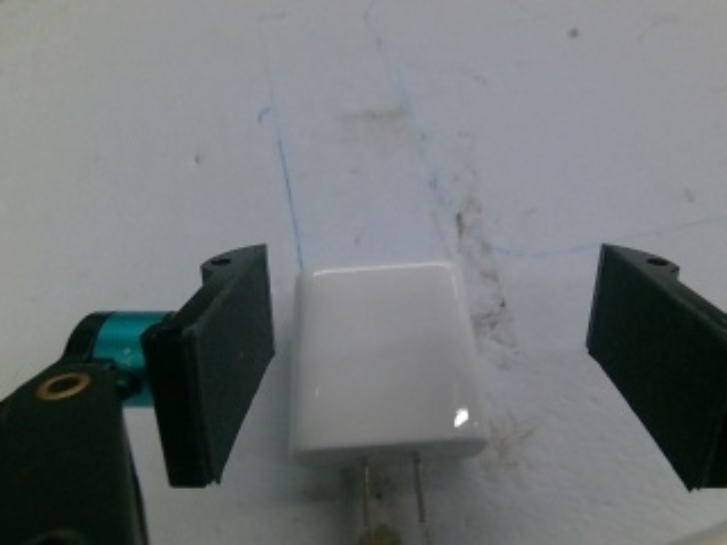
Is the spot at x=541, y=28 nearer the camera than the spot at x=269, y=141, or is it the reverse? Answer in JSON.
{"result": "spot at x=269, y=141"}

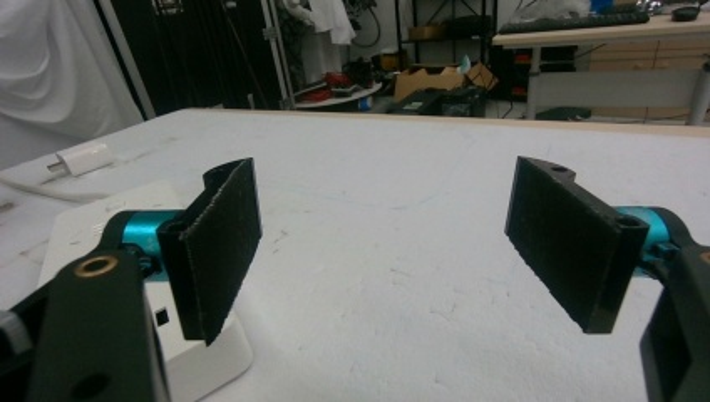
Is the spot at x=617, y=350 nearer the camera than the spot at x=509, y=44, or is it the reverse? Answer in JSON.
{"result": "spot at x=617, y=350"}

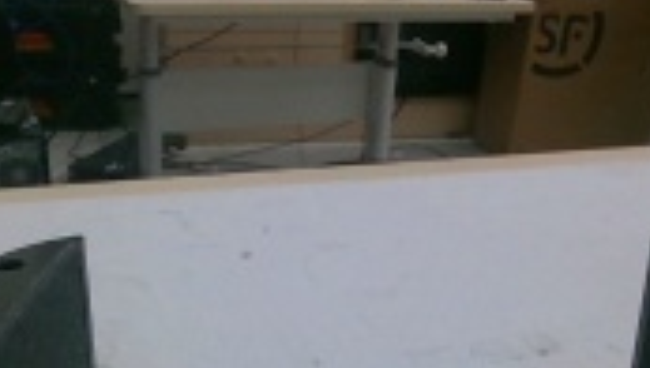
Is the spot at x=114, y=35 nearer the camera than the spot at x=279, y=80, or is it the reverse? Answer in JSON.
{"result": "spot at x=279, y=80"}

